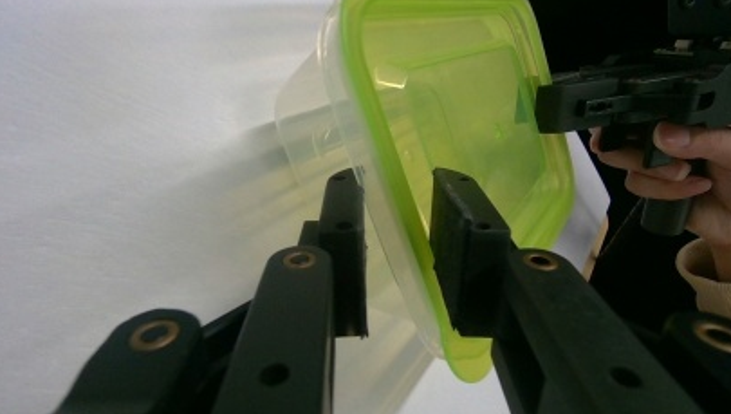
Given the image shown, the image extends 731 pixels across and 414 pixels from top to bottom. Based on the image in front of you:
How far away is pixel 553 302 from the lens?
0.06 metres

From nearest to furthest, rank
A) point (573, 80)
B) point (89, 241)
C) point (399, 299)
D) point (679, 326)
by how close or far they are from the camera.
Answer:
point (679, 326) → point (89, 241) → point (399, 299) → point (573, 80)

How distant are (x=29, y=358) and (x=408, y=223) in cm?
8.9

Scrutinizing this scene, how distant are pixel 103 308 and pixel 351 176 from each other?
0.228 ft

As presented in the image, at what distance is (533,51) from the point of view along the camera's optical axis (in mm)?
198

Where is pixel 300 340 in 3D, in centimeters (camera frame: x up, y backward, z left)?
(-1.9, -5.5, 0.9)

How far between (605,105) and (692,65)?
0.06 meters

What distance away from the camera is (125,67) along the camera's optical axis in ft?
0.40

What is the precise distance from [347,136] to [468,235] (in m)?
0.04

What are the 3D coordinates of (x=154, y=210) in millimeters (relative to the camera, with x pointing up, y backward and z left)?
(-1, -111, 60)

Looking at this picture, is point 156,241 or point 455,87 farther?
point 455,87

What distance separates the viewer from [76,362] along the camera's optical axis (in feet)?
0.29

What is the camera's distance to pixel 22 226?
0.09m

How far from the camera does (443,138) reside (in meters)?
0.15

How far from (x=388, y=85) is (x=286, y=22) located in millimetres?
72

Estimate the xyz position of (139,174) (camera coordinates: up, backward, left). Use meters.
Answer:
(0.009, -0.112, 0.064)

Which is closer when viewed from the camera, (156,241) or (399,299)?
(156,241)

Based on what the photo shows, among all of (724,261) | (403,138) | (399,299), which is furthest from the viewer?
(724,261)

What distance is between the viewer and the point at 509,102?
18.7 cm

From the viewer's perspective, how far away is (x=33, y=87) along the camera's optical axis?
0.10 metres

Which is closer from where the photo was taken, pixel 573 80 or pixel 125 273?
pixel 125 273

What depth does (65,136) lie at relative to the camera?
104 mm

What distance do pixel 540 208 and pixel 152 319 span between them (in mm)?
181
